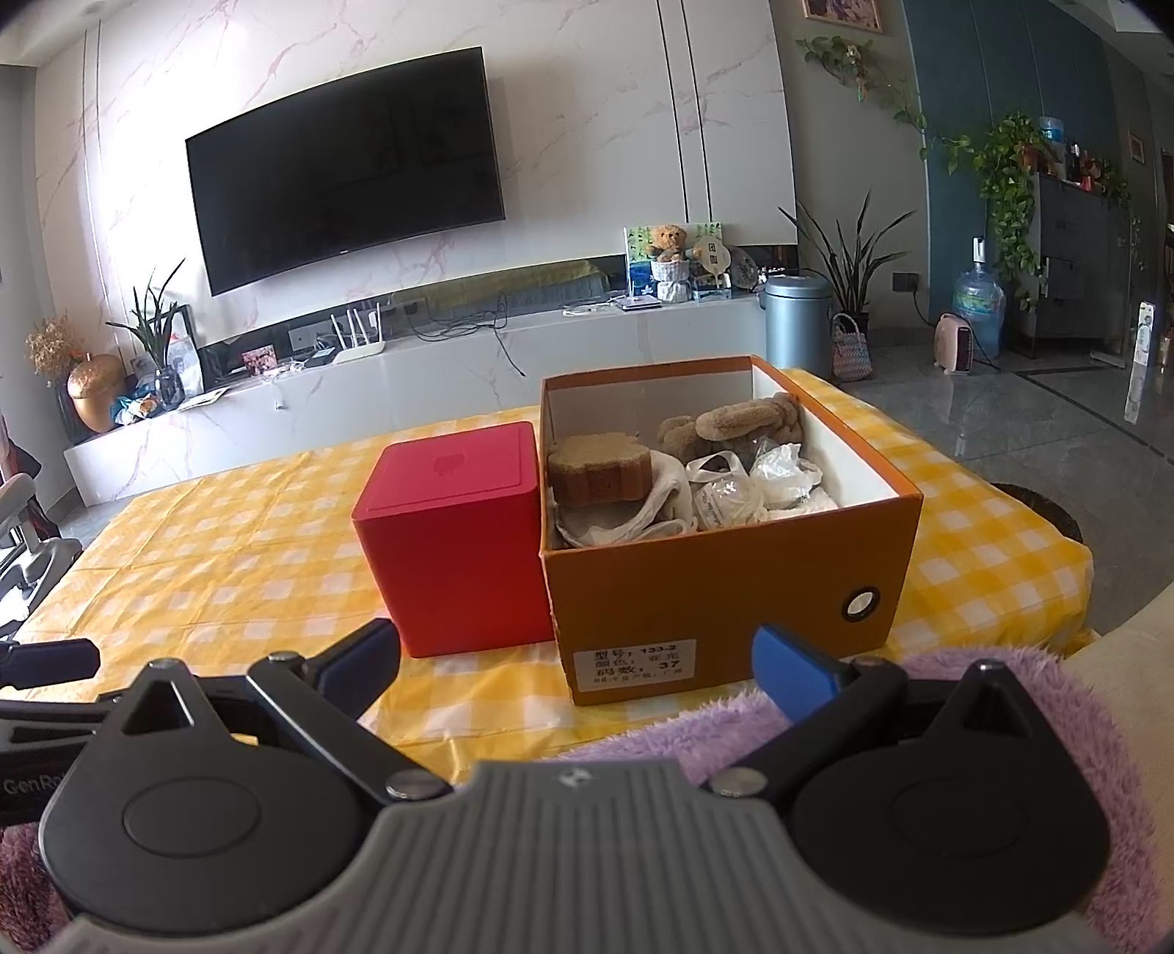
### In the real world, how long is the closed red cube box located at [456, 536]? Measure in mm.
156

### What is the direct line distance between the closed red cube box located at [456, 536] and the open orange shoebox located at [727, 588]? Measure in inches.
6.2

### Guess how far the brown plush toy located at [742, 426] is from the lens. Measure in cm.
40.1

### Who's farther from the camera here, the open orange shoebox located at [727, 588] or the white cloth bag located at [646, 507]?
white cloth bag

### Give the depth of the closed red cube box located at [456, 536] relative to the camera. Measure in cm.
31.9

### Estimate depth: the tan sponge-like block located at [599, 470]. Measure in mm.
382

